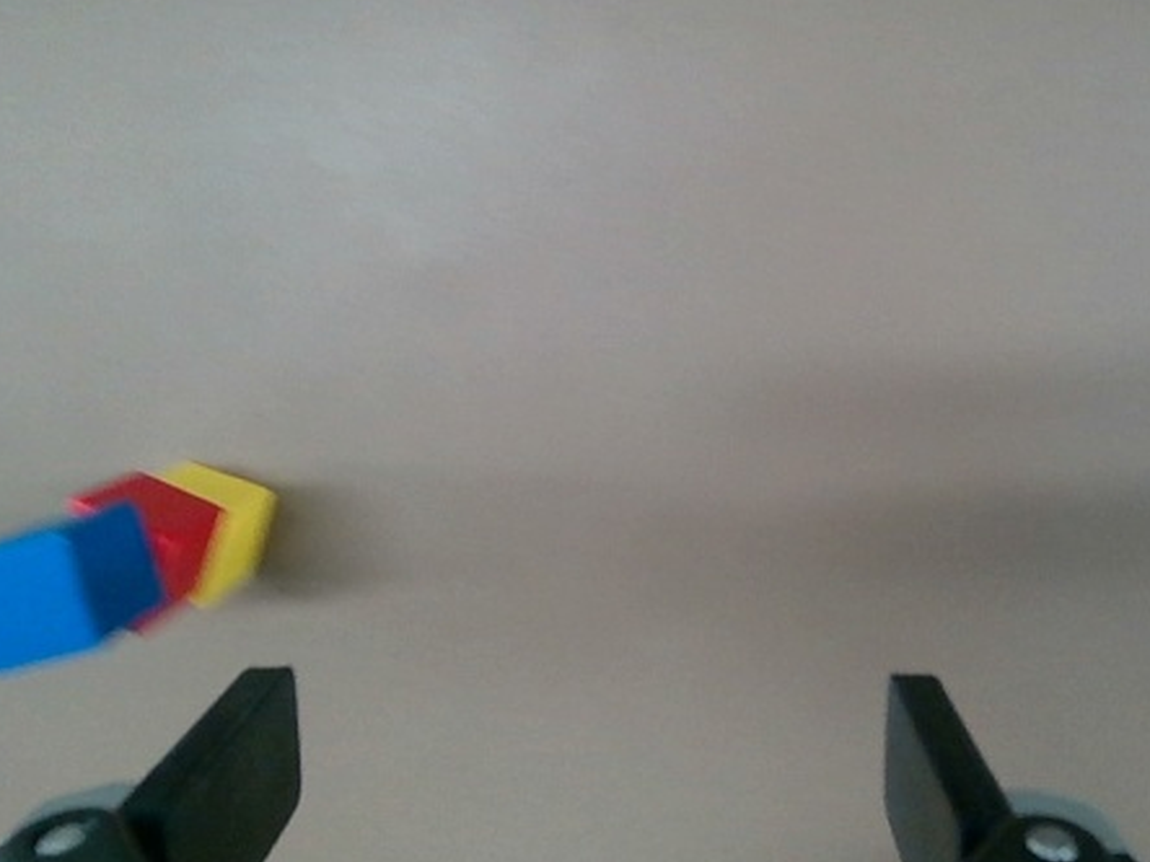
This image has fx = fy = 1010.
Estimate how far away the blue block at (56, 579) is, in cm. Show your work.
True size ≈ 4.9 cm
Edge pixels: (40, 530), (80, 650)
Size in pixels = √((80 - 40)² + (650 - 530)²) = 126 px
Distance from the camera = focal length × true size / size in pixels = 1010 × 4.9 / 126 = 39.3 cm
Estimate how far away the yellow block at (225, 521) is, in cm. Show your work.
True size ≈ 6.1 cm
Edge pixels: (211, 469), (242, 584)
Size in pixels = √((242 - 211)² + (584 - 469)²) = 119 px
Distance from the camera = focal length × true size / size in pixels = 1010 × 6.1 / 119 = 51.8 cm
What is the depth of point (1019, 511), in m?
0.503
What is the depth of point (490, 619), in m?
0.529
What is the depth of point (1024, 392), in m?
0.496
